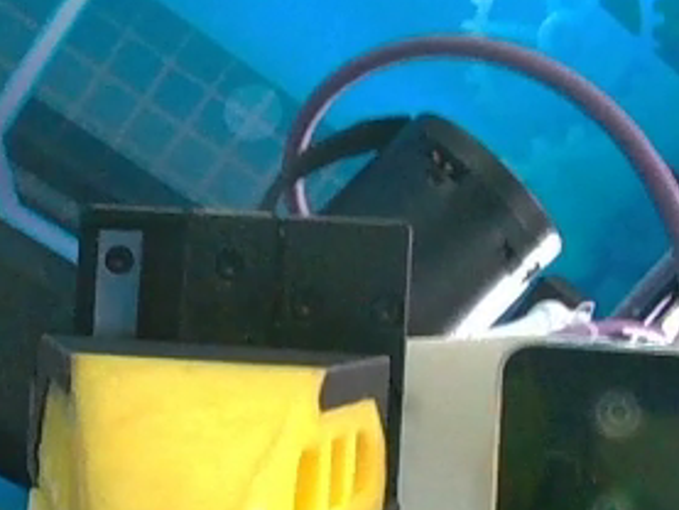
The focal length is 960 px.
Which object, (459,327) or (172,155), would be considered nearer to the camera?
(459,327)

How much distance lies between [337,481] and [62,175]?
2.023 ft

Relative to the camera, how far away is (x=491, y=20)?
2.384 feet

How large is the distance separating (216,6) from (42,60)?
13.2cm

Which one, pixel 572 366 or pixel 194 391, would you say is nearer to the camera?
pixel 194 391

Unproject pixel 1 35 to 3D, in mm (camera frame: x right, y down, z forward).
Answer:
(-242, -157, 663)

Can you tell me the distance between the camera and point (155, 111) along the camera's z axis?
706 millimetres

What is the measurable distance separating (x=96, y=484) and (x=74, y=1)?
613mm

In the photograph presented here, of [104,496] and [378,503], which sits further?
[378,503]

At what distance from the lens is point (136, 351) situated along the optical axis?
13.6cm

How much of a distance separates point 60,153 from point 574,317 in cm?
40.3

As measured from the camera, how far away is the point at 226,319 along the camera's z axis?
0.181 m

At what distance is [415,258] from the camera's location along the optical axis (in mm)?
253

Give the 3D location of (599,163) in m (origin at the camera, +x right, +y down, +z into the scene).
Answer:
(0.206, -0.073, 0.794)

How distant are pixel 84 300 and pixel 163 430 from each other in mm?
78

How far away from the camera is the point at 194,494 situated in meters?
0.109

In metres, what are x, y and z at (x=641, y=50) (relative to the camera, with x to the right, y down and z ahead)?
(0.228, -0.156, 0.760)

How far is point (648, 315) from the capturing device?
826mm

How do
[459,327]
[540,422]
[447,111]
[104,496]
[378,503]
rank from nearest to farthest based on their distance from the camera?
[104,496]
[378,503]
[540,422]
[459,327]
[447,111]

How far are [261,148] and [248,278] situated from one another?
1.835 ft

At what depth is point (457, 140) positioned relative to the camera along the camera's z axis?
0.842ft

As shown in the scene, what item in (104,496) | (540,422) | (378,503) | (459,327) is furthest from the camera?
(459,327)

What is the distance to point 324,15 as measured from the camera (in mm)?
702
